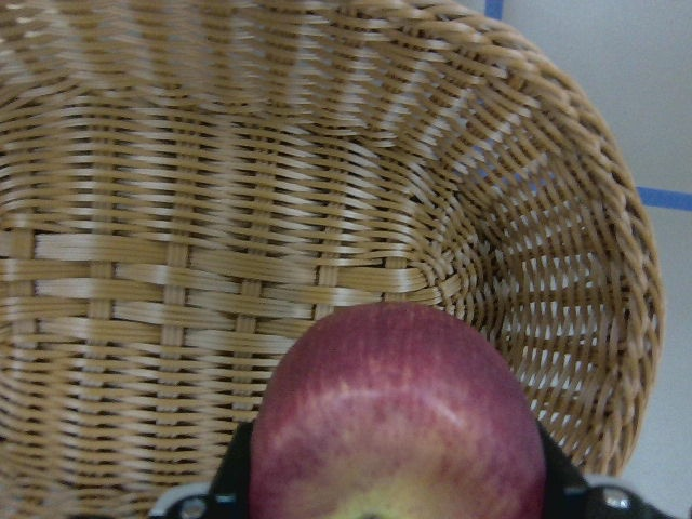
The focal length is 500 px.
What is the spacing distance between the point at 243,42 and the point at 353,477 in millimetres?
171

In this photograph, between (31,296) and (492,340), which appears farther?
(492,340)

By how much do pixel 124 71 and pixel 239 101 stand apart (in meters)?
0.048

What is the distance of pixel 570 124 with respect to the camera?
201mm

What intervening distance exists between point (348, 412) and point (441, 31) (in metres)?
0.152

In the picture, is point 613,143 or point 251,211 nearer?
point 613,143

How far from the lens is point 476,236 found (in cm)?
25.8

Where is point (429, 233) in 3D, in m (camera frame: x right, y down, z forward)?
(0.040, -0.013, 0.250)

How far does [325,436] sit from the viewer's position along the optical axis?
0.109 m

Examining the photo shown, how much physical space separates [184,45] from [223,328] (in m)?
0.121

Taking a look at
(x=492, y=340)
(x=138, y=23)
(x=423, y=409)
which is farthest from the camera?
(x=492, y=340)

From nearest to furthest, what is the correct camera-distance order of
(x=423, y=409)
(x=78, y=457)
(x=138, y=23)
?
(x=423, y=409) < (x=138, y=23) < (x=78, y=457)

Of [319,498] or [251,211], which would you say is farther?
[251,211]

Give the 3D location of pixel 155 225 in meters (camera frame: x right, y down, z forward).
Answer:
(-0.085, -0.015, 0.222)

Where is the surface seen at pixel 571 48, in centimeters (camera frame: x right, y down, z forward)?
(12.3, -11.7, 27.7)

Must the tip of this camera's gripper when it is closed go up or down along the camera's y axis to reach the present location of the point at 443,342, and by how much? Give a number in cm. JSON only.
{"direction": "up", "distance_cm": 3.7}

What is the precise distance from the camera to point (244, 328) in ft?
0.758

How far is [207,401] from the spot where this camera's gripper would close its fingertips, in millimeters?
101

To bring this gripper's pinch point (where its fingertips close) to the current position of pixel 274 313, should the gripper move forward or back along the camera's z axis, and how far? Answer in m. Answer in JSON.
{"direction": "forward", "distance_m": 0.072}

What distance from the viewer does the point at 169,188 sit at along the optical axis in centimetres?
22.4

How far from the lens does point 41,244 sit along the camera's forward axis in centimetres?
21.4

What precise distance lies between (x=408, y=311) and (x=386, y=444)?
3.9cm

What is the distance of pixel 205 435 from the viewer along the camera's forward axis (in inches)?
8.92

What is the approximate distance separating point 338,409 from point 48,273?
6.49 inches

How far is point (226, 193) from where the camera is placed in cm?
23.0

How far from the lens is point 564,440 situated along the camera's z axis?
0.222 metres

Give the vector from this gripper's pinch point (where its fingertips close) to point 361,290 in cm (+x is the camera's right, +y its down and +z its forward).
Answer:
(-0.5, -4.3, 8.0)
